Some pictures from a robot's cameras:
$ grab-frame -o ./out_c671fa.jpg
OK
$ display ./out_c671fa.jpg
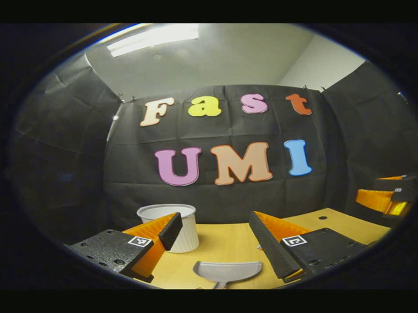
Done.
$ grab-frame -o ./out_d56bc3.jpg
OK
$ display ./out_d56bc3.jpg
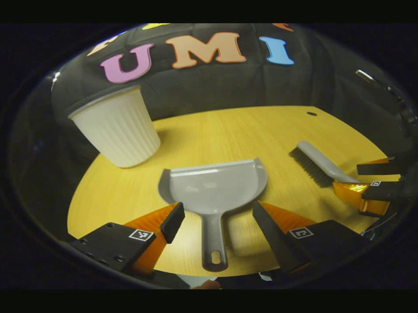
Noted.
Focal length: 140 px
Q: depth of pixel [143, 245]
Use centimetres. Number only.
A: 5.8
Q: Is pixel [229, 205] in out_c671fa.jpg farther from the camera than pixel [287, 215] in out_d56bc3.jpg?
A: Yes.
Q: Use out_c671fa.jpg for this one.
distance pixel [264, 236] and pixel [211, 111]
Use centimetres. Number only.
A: 92.7
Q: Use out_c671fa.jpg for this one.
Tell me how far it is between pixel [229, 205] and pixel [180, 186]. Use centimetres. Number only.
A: 32.5
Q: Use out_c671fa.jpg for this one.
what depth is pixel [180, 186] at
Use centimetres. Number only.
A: 82.4
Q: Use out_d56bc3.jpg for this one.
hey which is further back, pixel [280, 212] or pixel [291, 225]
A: pixel [280, 212]
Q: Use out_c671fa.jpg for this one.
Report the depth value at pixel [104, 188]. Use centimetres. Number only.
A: 83.8
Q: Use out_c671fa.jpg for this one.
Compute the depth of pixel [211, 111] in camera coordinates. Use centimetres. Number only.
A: 90.9
